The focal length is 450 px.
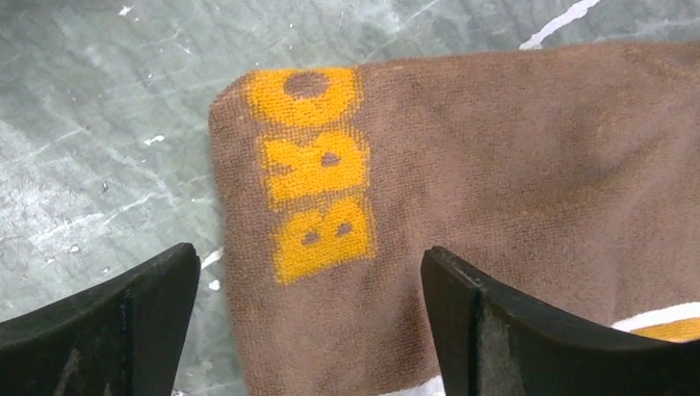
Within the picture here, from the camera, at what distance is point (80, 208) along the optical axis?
159 millimetres

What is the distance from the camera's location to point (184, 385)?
6.72 inches

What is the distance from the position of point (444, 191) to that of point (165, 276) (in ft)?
0.328

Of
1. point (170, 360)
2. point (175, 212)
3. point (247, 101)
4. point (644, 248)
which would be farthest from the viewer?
point (644, 248)

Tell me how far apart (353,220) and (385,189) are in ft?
0.053

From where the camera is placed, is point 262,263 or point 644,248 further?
point 644,248

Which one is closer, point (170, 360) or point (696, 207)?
point (170, 360)

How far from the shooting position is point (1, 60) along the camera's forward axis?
0.494 feet

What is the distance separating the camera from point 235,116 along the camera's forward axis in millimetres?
145

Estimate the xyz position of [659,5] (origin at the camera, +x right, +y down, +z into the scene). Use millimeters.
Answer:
(135, -84, 202)

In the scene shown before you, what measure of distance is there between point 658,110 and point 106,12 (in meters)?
0.208

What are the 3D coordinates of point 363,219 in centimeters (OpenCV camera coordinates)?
(0.5, 0.8, 16.1)

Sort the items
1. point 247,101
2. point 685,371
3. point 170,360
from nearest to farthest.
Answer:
point 685,371, point 170,360, point 247,101

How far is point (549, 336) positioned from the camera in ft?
0.233

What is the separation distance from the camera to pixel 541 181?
0.172 m

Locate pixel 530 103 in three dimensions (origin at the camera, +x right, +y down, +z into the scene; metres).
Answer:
(0.067, -0.035, 0.171)

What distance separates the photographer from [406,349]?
6.53 inches

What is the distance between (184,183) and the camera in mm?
166

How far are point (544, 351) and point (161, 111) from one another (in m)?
0.147

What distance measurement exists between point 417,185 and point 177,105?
3.66 inches

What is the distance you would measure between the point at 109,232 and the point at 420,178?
116 millimetres

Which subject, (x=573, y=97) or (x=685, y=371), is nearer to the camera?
(x=685, y=371)

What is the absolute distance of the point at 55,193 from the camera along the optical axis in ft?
0.515
